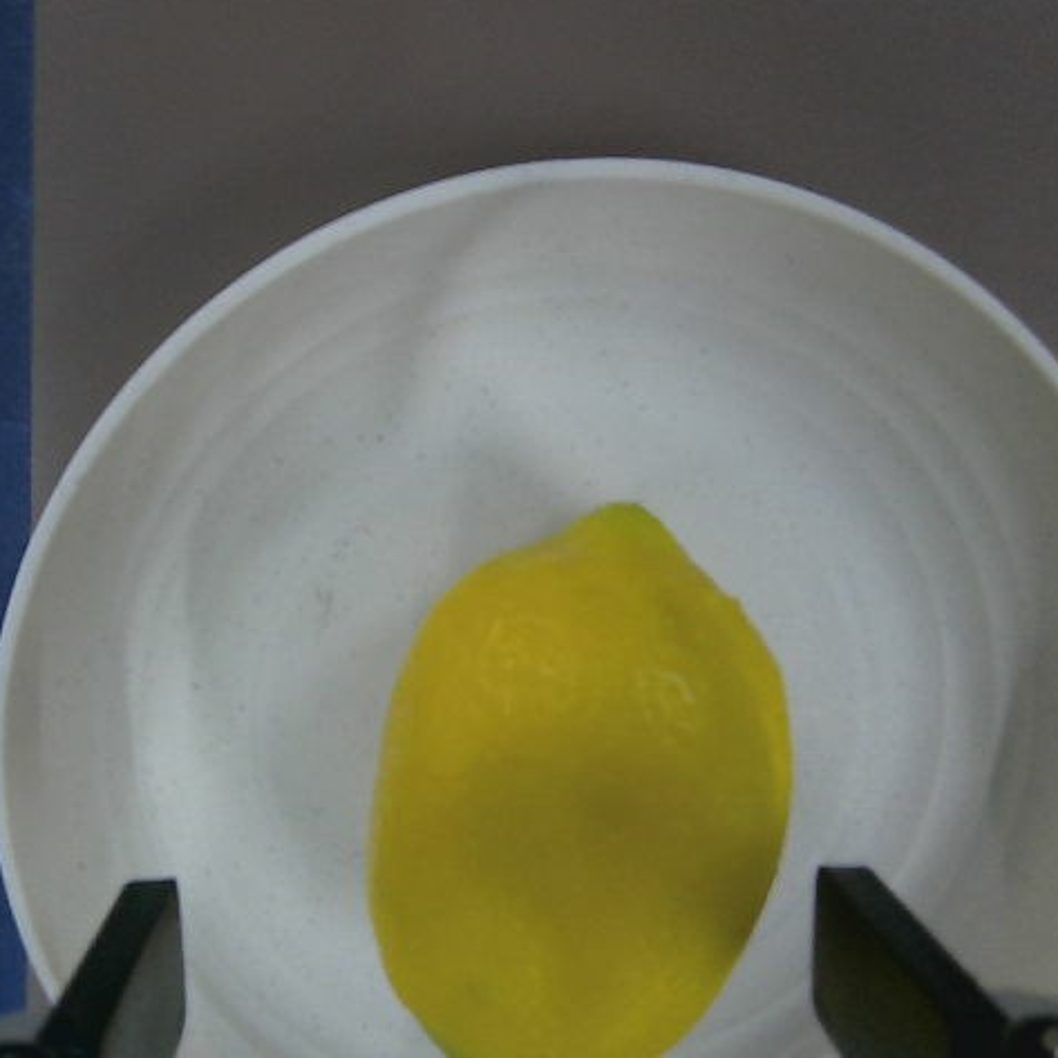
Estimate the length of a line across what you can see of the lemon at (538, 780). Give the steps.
Physical span: about 5.9 cm
Opposite edges: (376, 780), (792, 780)
Span in the image = 792 - 376 = 416 px
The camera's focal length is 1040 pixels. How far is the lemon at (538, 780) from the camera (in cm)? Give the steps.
Depth = focal length * physical span / span in the image = 1040 * 5.9 / 416 = 14.8 cm
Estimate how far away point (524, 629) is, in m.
0.143
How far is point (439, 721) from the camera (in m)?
0.145
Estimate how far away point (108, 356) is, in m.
0.185
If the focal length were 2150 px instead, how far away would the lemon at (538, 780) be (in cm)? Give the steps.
Depth = focal length * physical span / span in the image = 2150 * 5.9 / 416 = 30.5 cm
